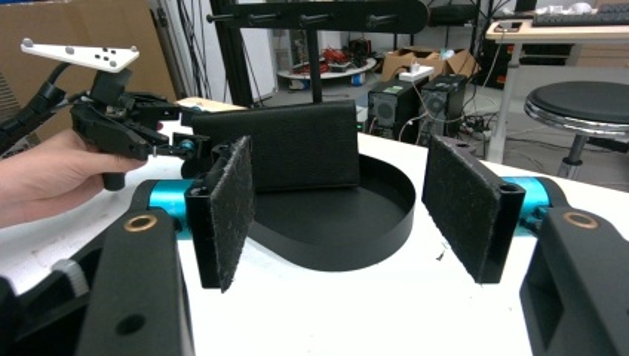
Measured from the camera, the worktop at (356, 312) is 23.7 centimetres away.
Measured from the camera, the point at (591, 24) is 108.5 centimetres away.
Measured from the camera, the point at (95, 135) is 31.1 centimetres away.
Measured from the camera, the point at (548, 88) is 93.7 centimetres away.
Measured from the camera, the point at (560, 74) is 141.1 centimetres away.
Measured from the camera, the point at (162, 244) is 6.4 centimetres away.
